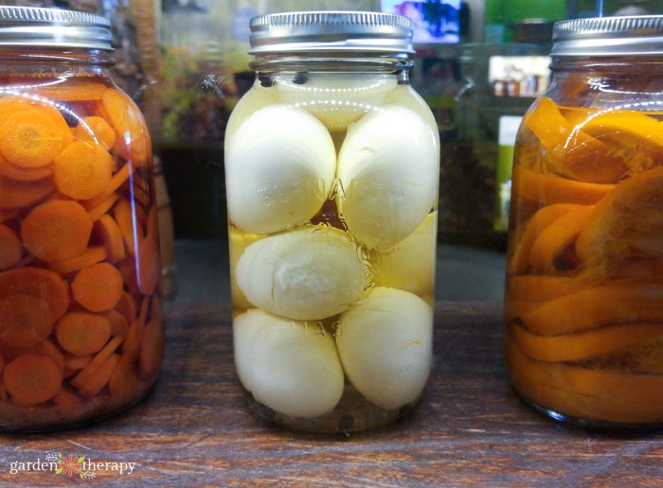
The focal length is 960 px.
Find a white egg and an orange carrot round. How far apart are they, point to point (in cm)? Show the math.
White egg: pixel (387, 175), depth ≈ 40.2 cm
Orange carrot round: pixel (127, 126), depth ≈ 43.7 cm
Offset in the image plane ≈ 12.0 cm
Depth offset = 43.7 - 40.2 = 3.5 cm
Straight-line distance = sqrt(offset in the image plane^2 + depth offset^2) = sqrt(12.0^2 + 3.5^2) = 12.5 cm
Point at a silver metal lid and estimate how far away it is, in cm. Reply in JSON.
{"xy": [331, 32], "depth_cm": 39.5}
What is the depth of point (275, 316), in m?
0.42
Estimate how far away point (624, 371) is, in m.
0.42
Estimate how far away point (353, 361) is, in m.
0.42
